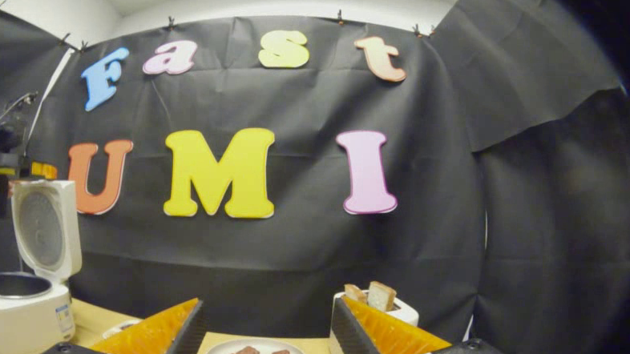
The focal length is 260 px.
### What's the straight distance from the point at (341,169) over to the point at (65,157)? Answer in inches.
That's roughly 41.7 inches.

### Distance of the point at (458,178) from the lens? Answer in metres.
The depth is 0.856 metres.

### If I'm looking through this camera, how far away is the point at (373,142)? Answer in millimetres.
Depth: 860 millimetres.

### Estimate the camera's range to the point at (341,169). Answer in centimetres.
81.8 centimetres, roughly.

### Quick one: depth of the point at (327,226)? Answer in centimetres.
About 76.0 centimetres from the camera.

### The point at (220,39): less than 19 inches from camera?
No

